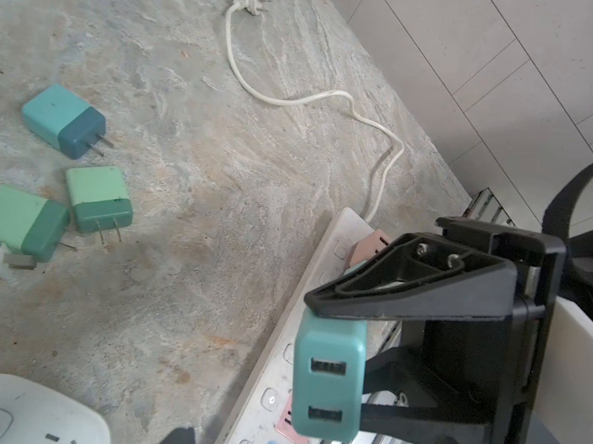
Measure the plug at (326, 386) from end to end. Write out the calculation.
True size ≈ 4.3 cm
Opposite edges: (323, 439), (332, 319)
Size in pixels = sqrt((332 - 323)^2 + (439 - 319)^2) = 120 px
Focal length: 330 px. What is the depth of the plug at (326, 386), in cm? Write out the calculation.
Distance = focal length * true size / size in pixels = 330 * 4.3 / 120 = 11.8 cm
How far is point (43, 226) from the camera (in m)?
0.251
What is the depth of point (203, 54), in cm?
41.3
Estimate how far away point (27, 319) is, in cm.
24.9
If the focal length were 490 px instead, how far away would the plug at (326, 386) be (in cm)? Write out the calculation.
Distance = focal length * true size / size in pixels = 490 * 4.3 / 120 = 17.6 cm
